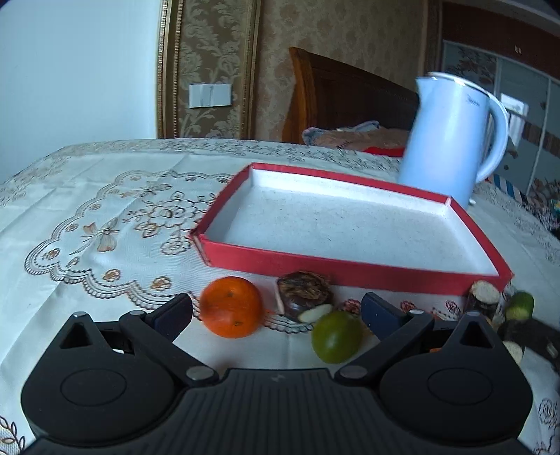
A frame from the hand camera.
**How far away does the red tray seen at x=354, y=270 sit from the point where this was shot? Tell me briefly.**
The distance between the lens and the red tray seen at x=354, y=270 is 20.4 centimetres.

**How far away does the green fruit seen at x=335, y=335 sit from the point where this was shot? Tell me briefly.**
The distance between the lens and the green fruit seen at x=335, y=335 is 14.8 centimetres.

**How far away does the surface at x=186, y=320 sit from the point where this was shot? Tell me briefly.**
The distance between the lens and the surface at x=186, y=320 is 12.4 centimetres.

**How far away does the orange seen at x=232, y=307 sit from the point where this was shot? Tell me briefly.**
The distance between the lens and the orange seen at x=232, y=307 is 15.8 centimetres.

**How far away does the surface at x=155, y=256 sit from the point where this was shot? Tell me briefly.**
The distance between the lens and the surface at x=155, y=256 is 23.0 centimetres.

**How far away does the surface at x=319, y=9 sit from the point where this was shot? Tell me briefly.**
The distance between the lens and the surface at x=319, y=9 is 101.9 centimetres.

